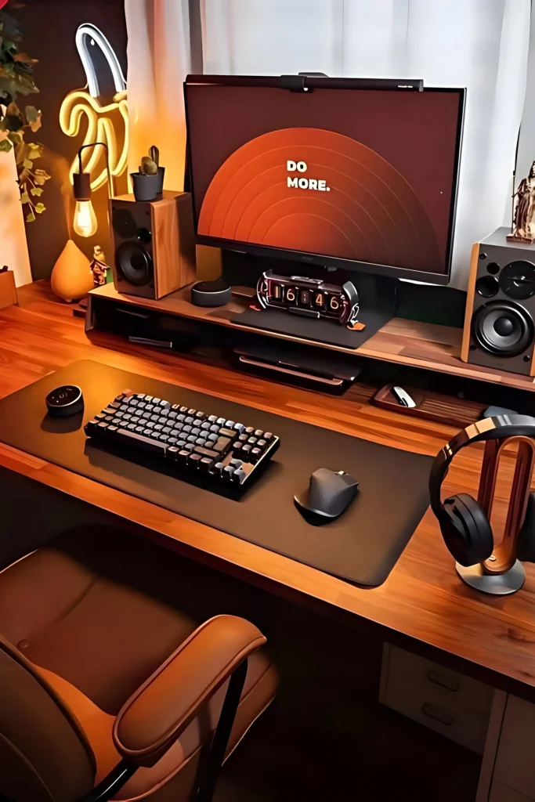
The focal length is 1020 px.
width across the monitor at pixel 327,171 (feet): 1.7
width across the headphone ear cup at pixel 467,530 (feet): 0.2
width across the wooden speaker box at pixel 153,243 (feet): 0.6
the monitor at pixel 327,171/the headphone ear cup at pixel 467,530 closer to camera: headphone ear cup
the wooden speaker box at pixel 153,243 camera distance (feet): 7.2
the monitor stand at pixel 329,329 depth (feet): 6.7
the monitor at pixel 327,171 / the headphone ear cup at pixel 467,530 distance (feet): 2.7
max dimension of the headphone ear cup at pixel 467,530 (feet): 0.3
